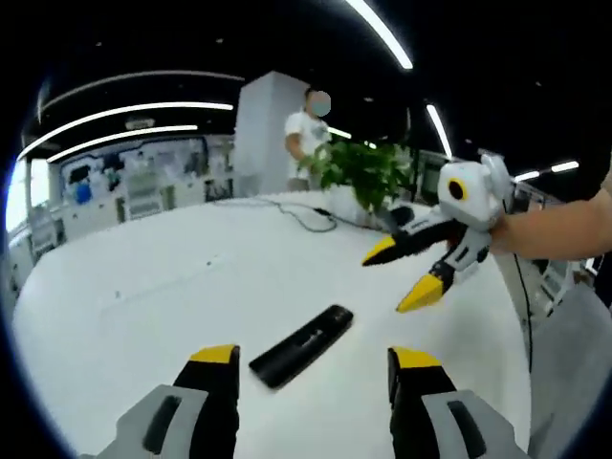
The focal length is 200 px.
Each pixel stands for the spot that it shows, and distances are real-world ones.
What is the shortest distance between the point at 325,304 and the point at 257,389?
165 mm

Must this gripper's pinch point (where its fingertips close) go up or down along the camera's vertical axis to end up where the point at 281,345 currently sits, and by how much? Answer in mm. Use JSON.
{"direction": "down", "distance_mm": 58}

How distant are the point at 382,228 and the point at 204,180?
2.474 meters

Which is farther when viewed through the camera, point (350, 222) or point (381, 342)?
point (350, 222)

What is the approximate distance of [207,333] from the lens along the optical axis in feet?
0.691

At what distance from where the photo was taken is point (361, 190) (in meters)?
0.608

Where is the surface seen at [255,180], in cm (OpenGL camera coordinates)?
(-85.7, 94.3, -270.2)

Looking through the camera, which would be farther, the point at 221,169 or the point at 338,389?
the point at 221,169

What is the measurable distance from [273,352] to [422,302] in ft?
0.526

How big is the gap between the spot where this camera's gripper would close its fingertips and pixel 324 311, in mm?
144

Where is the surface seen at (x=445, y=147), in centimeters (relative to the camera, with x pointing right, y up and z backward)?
(277.0, 211.0, -331.0)

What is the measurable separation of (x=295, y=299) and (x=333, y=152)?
0.535 m

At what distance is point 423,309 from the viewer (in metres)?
0.290

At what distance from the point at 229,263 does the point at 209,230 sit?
0.713ft

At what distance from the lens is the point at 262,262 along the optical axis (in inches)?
15.48

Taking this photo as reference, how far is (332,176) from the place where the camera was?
594 mm

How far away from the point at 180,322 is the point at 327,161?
0.601 m

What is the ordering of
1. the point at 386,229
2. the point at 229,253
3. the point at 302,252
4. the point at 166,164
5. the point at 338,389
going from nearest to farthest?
the point at 338,389
the point at 229,253
the point at 302,252
the point at 386,229
the point at 166,164

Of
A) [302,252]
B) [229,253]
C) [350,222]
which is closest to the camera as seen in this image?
[229,253]

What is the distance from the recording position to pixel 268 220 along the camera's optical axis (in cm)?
65.3

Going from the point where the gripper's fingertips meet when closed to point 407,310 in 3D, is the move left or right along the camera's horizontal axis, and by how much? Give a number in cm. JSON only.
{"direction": "right", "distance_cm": 9.1}

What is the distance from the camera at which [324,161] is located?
2.045 feet

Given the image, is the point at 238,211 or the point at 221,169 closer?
the point at 238,211

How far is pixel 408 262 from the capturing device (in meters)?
0.450

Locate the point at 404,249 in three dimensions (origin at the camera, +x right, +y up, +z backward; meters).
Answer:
(0.105, -0.003, -0.222)

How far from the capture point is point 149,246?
1.312ft

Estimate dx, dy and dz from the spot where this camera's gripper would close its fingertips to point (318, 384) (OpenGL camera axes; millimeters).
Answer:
(6, -90, -47)
